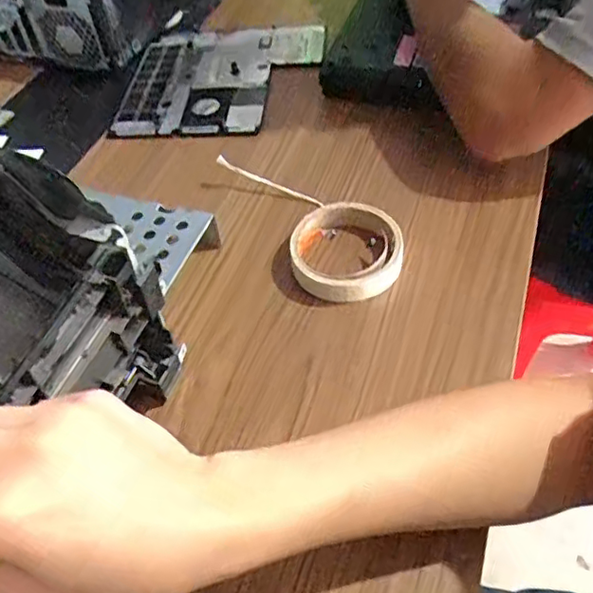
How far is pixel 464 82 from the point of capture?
1.840ft

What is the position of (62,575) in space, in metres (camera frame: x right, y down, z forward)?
(-0.079, 0.094, 0.199)

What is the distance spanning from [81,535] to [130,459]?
31mm

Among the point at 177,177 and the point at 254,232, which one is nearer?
the point at 254,232

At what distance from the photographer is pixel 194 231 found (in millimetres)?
462

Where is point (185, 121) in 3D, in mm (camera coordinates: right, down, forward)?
(-114, -179, 611)

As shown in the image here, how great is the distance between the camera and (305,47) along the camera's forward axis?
2.287 ft

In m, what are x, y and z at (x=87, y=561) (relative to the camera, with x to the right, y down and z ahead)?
(-0.070, 0.089, 0.200)

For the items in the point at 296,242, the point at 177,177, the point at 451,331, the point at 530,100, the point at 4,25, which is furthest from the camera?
the point at 4,25

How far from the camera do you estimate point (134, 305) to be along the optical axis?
1.052 ft

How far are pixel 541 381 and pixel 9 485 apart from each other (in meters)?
0.256

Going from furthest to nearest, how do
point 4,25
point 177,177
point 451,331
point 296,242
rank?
point 4,25 > point 177,177 > point 296,242 > point 451,331

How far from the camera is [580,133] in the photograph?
510 mm

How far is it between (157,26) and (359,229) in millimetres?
441

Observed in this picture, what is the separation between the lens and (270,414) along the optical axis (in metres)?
0.402

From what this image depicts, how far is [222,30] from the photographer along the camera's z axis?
2.377 feet

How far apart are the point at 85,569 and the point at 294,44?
2.119ft

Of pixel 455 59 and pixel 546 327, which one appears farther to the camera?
pixel 546 327

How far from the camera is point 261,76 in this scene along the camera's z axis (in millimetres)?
655

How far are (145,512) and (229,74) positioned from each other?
22.00 inches

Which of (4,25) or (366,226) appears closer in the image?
(366,226)

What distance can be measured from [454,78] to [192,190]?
0.275m

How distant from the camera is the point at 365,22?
622 millimetres
